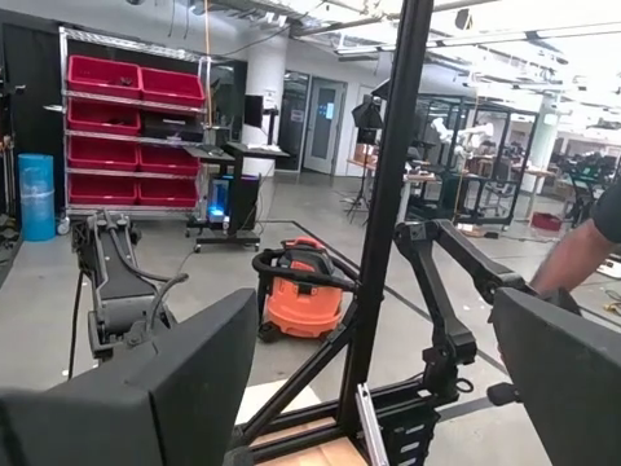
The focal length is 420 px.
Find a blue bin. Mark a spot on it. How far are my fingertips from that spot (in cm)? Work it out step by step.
Where the fingertips would meet: pixel (380, 310), depth ≈ 11.0 cm
Blue bin: pixel (34, 162), depth ≈ 345.7 cm
Ahead = object depth − fingertip depth = 345.7 − 11.0 = 334.7 cm
Right of the fingertips ≈ -257.0 cm
Down from the fingertips ≈ -64.0 cm
Straight-line distance = √(ahead² + right² + down²) = √(334.7² + (-257.0)² + (-64.0)²) = 426.8 cm
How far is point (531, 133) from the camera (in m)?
5.277
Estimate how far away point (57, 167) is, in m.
3.761
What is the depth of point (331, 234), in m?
4.807
